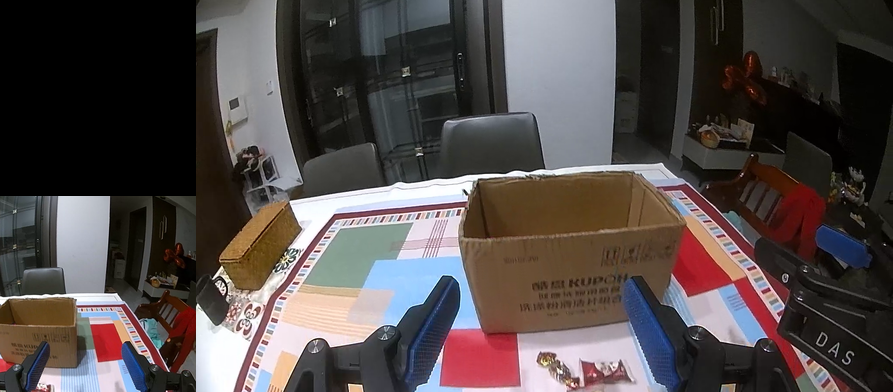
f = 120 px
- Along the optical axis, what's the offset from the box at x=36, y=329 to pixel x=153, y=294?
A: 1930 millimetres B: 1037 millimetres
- A
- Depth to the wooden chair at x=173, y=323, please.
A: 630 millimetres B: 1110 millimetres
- A
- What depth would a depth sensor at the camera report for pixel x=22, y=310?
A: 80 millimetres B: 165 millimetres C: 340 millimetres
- C
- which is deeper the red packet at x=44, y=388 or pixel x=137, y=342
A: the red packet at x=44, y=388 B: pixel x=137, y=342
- B
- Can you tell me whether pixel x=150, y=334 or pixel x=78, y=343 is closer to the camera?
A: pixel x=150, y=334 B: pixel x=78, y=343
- B
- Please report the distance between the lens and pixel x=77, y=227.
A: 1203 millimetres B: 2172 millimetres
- A
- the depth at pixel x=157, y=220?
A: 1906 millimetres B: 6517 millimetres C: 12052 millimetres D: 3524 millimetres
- A
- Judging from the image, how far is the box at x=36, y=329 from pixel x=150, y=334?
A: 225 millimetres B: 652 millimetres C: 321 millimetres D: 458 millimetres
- B
